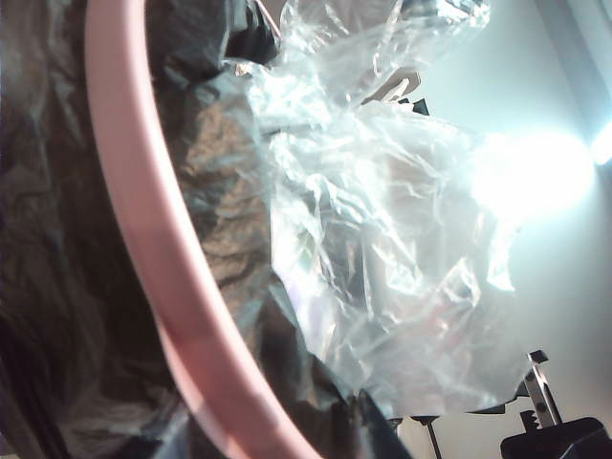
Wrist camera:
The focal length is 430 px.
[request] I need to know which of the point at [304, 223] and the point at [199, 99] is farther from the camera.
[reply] the point at [304, 223]
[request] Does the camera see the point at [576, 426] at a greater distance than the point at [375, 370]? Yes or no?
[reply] yes
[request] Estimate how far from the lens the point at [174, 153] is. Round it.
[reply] about 11 centimeters
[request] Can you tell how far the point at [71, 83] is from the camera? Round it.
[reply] about 11 centimeters
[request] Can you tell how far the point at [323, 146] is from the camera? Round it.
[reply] about 19 centimeters
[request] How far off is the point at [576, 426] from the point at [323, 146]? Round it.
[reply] about 22 centimeters
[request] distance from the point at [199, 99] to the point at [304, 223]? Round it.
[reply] about 8 centimeters
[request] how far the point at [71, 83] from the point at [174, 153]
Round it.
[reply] about 3 centimeters
